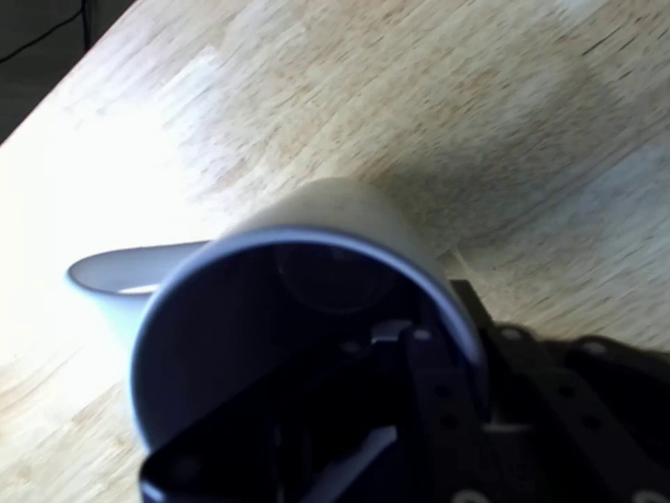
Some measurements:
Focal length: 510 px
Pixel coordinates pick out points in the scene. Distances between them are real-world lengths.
How far do you reckon the point at x=191, y=75 is from the point at x=363, y=106? Tell me briefly. approx 8.6 cm
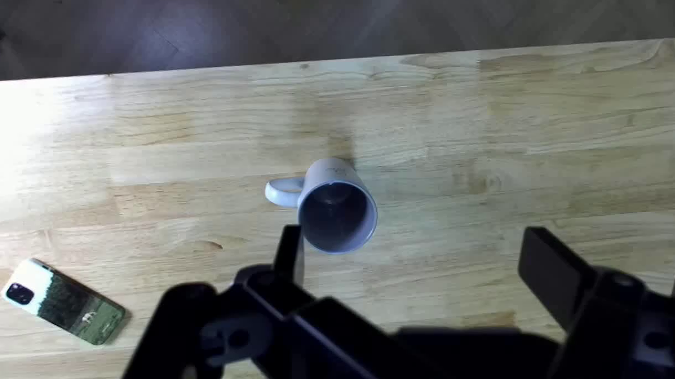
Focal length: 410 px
How far do you reckon the point at x=364, y=373 is from the point at x=564, y=209? Tell me briefly. approx 60.5 cm
